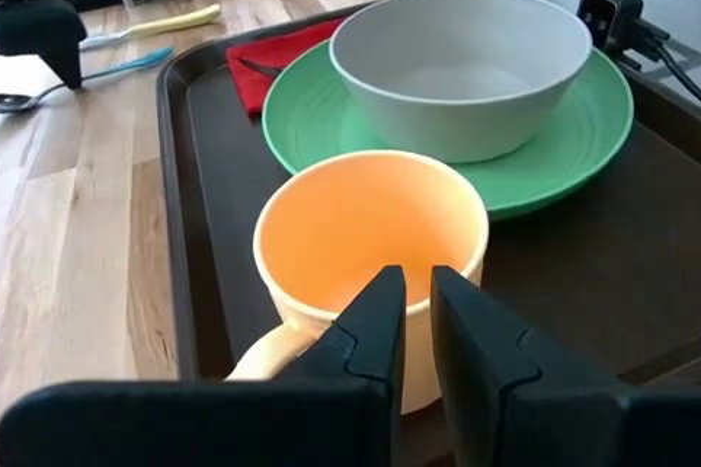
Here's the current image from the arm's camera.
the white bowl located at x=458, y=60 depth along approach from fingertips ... 0.321 m
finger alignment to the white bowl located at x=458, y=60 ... right 0.056 m; up 0.038 m
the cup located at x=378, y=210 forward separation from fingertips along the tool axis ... 0.108 m
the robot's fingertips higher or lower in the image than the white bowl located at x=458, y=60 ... lower
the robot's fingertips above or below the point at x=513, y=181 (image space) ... below
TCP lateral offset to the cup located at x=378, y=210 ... left 0.011 m
